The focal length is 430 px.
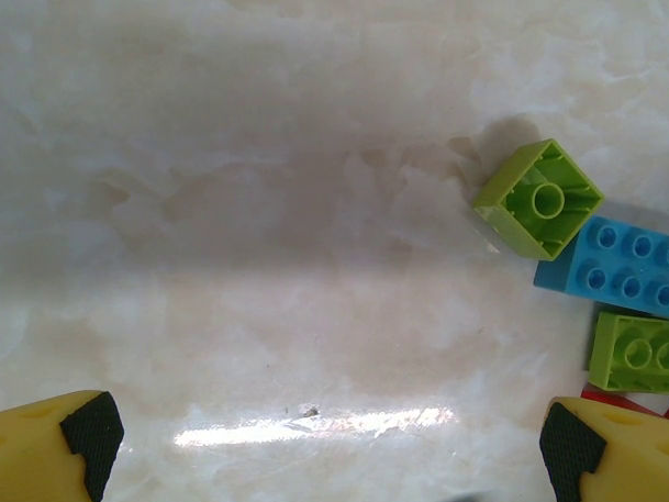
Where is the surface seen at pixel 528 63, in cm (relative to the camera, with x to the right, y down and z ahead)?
(7.8, -7.6, 17.6)

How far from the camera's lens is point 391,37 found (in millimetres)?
164

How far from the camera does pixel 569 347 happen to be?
7.44 inches

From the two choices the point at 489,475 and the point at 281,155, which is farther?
the point at 489,475

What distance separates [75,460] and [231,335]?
8.3 centimetres

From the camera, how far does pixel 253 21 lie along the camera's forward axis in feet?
0.506

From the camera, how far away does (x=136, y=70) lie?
148mm

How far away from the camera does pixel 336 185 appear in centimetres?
16.4

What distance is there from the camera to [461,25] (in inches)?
6.67

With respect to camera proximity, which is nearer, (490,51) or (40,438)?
(40,438)

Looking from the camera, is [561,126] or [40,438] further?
[561,126]

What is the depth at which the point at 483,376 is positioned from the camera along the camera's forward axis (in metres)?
0.182

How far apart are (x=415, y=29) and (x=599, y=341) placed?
0.148 meters

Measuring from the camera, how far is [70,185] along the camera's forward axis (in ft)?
0.480

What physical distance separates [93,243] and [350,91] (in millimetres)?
108

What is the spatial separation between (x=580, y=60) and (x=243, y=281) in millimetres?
164

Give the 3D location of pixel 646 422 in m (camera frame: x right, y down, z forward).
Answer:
(0.056, 0.031, 0.077)

